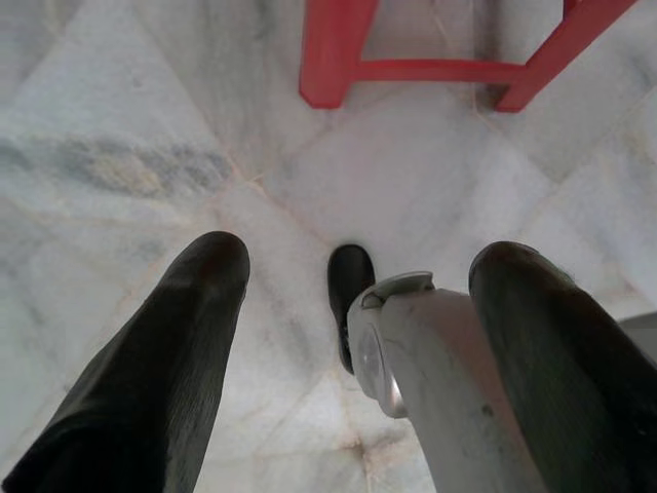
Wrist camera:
Tell me the distance from the camera to the surface at (241, 199). (in cm) The depth is 60.9 cm.
Can you measure the surface at (225, 276) to the surface at (334, 30) in cm? ~37.0 cm
Looking at this photo, what's the depth of the surface at (225, 276) in cm? Looks like 8.6 cm.
Tell me the distance from the camera to the surface at (479, 289). (in cm) It's about 9.9 cm away.
What's the camera's distance to the surface at (334, 30) in cm? Roughly 39.0 cm.
Let me know the depth of the surface at (274, 455). (in cm) Estimated at 62.9 cm.
Distance of the surface at (50, 344) from the lens in cm? About 62.0 cm.
